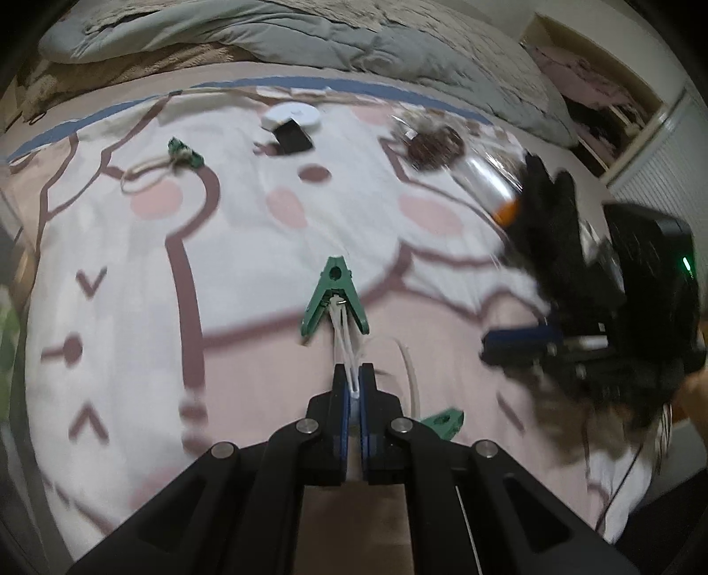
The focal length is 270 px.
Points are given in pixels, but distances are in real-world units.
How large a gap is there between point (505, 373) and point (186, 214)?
239 mm

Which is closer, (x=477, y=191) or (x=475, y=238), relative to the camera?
(x=475, y=238)

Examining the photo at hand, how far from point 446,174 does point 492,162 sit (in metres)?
0.088

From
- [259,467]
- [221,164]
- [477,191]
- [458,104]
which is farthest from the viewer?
[458,104]

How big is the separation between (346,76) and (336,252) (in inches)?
18.12

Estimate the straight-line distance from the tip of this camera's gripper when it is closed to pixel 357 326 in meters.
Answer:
0.025

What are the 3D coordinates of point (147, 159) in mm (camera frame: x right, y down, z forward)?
(-174, -123, 158)

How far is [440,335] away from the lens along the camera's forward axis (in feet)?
0.523

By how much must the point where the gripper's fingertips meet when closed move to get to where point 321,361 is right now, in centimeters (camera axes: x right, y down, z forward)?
(-1.5, -0.6, 0.2)

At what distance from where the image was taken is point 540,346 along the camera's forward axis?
0.449 feet

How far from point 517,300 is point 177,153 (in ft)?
0.997

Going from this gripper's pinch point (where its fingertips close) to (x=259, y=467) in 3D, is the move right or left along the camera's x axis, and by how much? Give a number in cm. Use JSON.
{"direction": "left", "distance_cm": 2.6}

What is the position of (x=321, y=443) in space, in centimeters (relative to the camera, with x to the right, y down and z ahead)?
(-0.9, 4.2, 7.3)

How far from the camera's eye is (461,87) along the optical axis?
1.690 feet

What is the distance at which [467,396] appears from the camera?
0.144 meters

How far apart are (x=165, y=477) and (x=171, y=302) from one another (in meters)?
0.091

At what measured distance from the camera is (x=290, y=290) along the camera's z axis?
14.6cm

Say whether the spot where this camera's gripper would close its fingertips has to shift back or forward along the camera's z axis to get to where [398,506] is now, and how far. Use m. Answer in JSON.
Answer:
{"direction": "back", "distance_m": 0.026}

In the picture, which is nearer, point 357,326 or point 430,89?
point 357,326

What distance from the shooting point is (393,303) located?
161mm

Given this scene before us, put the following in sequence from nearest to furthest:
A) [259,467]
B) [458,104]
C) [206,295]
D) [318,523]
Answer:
[259,467] < [318,523] < [206,295] < [458,104]

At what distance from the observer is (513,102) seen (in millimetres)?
570

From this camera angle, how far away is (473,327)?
0.169 metres

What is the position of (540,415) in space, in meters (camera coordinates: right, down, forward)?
(0.136, 0.080, 0.149)

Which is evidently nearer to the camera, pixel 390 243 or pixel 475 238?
pixel 390 243

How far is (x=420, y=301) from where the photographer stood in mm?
168

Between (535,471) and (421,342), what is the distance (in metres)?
0.128
